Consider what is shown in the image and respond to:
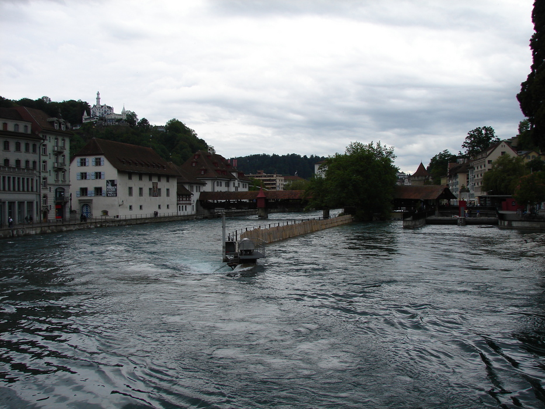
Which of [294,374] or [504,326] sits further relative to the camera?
[504,326]

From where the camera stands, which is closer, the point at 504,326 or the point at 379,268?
the point at 504,326

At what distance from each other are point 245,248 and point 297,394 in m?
13.0

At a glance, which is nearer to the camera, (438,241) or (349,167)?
(438,241)

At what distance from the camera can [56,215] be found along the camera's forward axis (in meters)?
53.4

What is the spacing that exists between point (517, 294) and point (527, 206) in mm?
51479

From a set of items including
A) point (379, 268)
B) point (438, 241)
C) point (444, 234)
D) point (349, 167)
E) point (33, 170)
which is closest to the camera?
point (379, 268)

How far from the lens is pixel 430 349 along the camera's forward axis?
9.73 m

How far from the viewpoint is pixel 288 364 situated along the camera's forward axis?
8.97 meters

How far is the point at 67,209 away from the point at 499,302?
51.2 meters

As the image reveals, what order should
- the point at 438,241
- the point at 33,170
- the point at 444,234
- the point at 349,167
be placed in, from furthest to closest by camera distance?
the point at 349,167
the point at 33,170
the point at 444,234
the point at 438,241

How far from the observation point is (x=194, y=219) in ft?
232

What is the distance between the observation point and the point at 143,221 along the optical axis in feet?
186

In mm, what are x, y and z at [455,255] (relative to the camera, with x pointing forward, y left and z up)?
(24844, -9770, -2691)

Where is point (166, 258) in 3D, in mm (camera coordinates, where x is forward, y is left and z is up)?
(23953, 5430, -2775)

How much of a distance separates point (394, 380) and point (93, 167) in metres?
56.9

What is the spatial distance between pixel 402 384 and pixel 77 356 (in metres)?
6.39

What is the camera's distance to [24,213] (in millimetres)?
45906

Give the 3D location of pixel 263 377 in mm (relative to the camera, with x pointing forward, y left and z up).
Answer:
(8383, 168, -3113)

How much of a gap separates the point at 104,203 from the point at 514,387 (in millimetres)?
55787

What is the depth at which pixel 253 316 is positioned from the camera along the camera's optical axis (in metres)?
12.2

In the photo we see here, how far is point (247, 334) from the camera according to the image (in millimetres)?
10727

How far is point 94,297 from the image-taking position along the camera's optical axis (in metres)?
14.8
